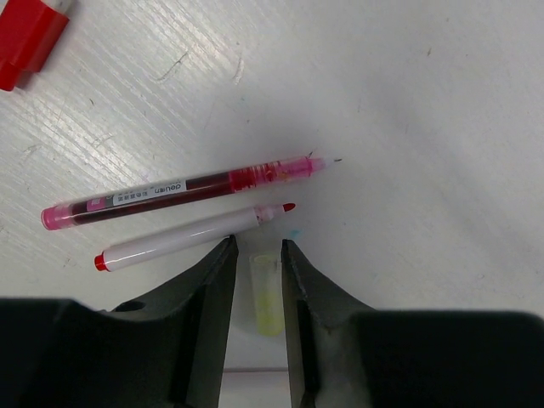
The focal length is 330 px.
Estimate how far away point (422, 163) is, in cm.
15.2
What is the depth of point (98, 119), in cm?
13.0
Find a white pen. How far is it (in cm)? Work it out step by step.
Pixel: (140, 250)
Edge pixels: (96, 263), (291, 203)
Size in pixels = sqrt((291 - 96)^2 + (263 - 203)^2) = 204 px
Physical size ≈ 9.1 cm
Distance = focal length * physical size / size in pixels = 330 * 9.1 / 204 = 14.7 cm
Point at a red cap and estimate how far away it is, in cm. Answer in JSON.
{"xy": [31, 25], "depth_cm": 11.1}
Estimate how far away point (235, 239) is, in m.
0.145
